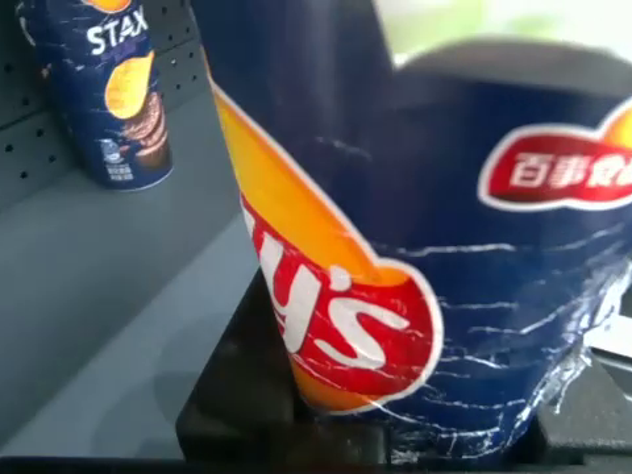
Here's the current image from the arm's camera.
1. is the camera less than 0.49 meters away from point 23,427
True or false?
True.
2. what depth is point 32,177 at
Point 32,177 sits about 0.35 meters away.
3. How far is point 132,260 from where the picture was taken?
Close to 0.31 meters.
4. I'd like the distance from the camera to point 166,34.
0.43 meters.
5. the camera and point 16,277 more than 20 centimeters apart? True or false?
True.
